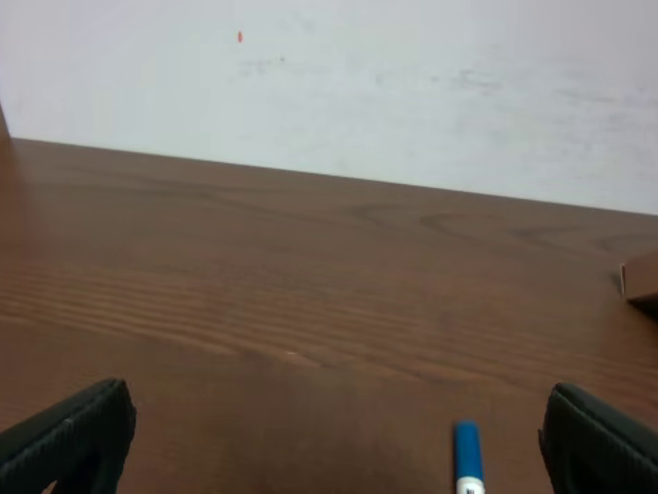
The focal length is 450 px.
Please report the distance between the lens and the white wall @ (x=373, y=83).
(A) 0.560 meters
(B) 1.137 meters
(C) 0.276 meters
A
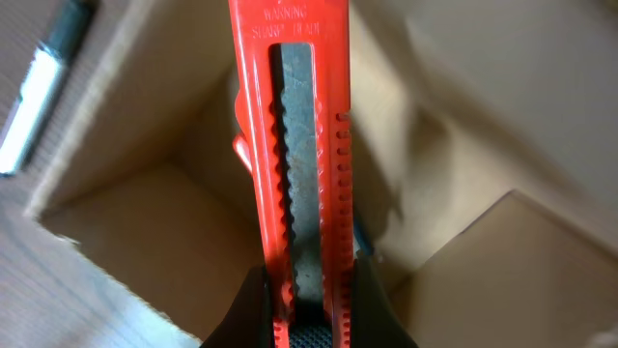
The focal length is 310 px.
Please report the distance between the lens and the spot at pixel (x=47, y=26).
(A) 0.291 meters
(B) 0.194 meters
B
